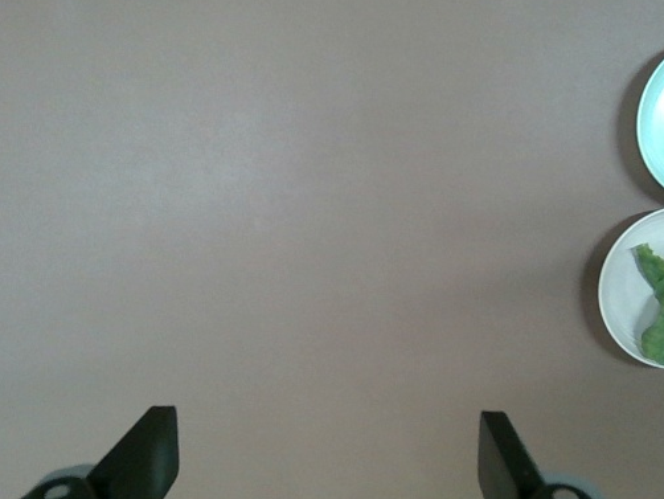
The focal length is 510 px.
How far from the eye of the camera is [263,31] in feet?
1.975

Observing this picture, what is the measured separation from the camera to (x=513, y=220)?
1.998ft

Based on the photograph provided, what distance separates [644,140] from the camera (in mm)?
569

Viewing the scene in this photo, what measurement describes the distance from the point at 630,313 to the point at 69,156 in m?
0.712

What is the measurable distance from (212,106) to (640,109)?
498 millimetres

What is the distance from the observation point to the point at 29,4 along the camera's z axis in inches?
24.36

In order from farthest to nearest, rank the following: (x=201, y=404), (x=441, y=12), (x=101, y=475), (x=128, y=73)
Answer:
(x=201, y=404) → (x=128, y=73) → (x=441, y=12) → (x=101, y=475)

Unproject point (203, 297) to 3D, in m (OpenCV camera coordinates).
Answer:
(-0.160, 0.059, 0.651)

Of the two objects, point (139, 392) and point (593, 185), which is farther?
point (139, 392)

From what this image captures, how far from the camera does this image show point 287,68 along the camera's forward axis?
0.606m

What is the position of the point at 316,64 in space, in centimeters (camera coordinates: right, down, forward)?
(-1.7, -21.8, 60.2)

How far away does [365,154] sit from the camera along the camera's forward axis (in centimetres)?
61.2

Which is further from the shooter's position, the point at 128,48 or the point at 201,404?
the point at 201,404

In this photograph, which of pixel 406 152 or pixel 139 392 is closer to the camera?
pixel 406 152

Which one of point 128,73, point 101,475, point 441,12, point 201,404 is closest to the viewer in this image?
point 101,475

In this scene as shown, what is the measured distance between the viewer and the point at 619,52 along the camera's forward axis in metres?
0.573

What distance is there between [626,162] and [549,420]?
334 mm

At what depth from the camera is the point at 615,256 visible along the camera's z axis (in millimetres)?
598

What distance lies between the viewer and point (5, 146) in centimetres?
64.4

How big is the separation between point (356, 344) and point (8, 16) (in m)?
0.573

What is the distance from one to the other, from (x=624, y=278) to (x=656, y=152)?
0.153 meters

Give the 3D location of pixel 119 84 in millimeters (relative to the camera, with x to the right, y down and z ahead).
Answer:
(-254, -198, 624)

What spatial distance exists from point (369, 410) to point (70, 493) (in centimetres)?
57.7
